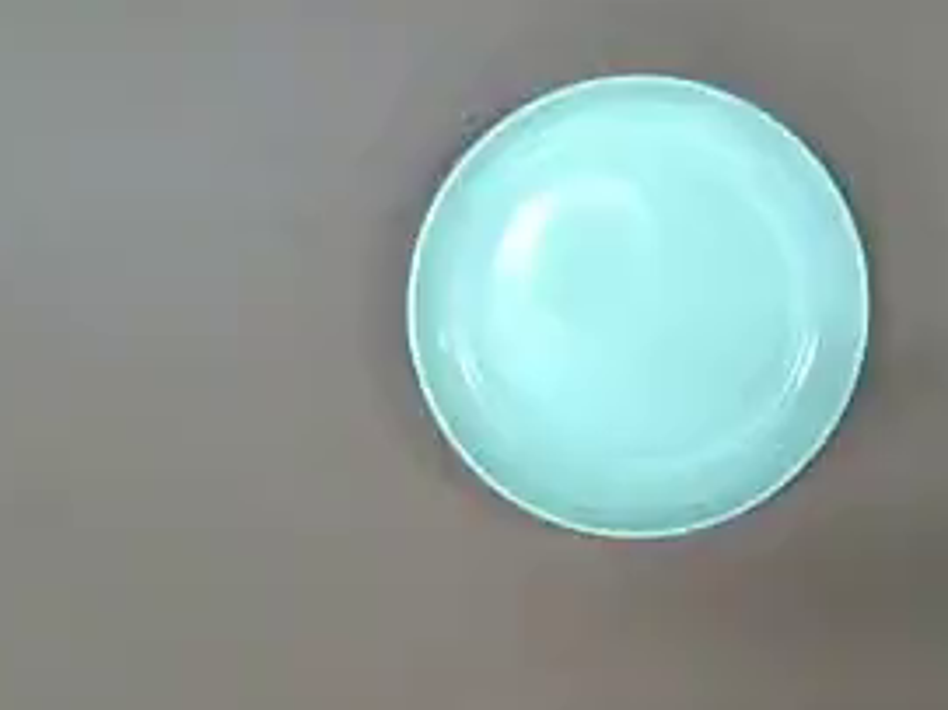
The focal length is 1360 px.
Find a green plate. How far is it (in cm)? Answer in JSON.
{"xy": [638, 274], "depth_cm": 60.1}
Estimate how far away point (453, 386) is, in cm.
59.8
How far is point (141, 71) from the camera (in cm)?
59.5
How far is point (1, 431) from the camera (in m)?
0.616
